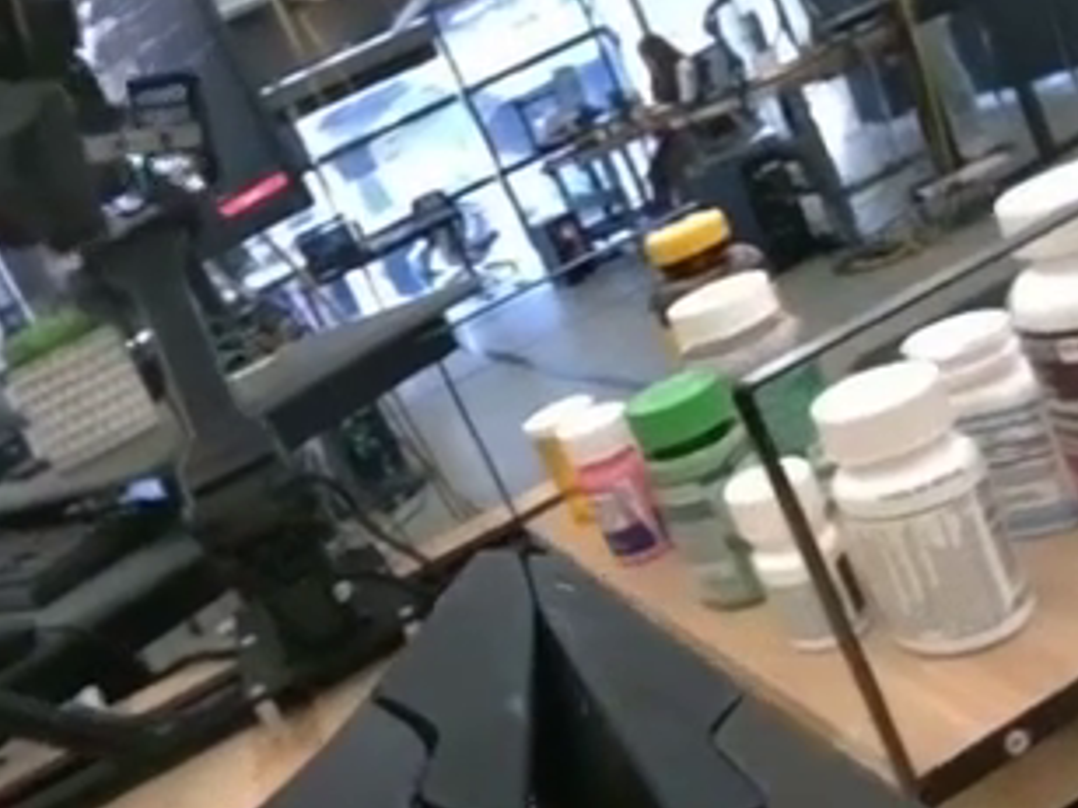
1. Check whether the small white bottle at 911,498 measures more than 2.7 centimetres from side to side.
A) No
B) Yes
B
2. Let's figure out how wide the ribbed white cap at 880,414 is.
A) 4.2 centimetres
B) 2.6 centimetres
A
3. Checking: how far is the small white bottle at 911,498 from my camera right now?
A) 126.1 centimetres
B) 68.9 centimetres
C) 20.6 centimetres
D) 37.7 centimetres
D
